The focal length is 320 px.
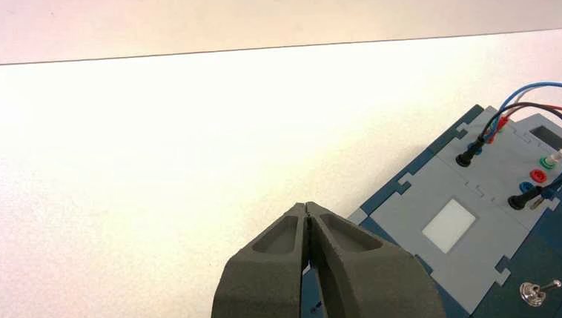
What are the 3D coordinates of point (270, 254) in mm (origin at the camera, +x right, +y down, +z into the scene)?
(-3, 26, 88)

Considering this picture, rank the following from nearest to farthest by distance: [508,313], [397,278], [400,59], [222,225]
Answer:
[397,278], [508,313], [222,225], [400,59]

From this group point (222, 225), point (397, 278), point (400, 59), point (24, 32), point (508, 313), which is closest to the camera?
point (397, 278)

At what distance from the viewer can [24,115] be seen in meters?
0.396

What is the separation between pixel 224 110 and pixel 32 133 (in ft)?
0.750

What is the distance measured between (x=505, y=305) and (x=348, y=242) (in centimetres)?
21.8

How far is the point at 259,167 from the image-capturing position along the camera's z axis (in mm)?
382

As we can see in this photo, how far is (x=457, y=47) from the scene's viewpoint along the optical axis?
0.542 m

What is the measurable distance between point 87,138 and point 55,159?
4.0 cm

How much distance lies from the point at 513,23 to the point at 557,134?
1.101 ft

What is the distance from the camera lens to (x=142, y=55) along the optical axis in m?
0.467

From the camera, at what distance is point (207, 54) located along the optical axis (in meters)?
0.482

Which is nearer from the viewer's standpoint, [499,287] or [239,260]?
[239,260]

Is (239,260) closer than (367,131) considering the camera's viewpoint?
Yes

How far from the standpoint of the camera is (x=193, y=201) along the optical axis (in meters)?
0.352

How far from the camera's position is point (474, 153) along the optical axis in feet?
0.971

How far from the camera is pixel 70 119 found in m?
0.398

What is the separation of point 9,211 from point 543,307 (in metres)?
0.488

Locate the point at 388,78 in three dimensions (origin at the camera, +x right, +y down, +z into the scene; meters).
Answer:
(0.163, -0.122, 0.485)

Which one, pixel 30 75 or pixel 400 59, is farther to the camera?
pixel 400 59

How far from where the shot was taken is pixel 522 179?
0.975ft

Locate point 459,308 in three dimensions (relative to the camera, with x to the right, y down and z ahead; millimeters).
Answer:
(130, 109, 230)

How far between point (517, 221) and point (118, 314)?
36.2 cm
